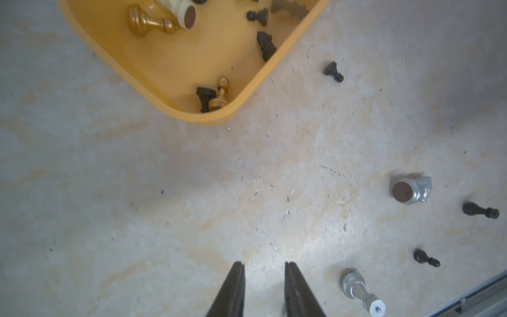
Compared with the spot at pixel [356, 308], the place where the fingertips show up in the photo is higher.
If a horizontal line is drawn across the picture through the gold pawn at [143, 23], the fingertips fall below it.
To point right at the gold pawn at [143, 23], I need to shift 11.5 cm to the left and 12.6 cm up.
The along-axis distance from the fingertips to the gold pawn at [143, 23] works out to 15.7 cm.
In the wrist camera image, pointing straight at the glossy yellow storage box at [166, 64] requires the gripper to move up.
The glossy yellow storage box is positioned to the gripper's left.
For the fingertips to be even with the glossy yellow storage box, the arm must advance 15.8 cm.
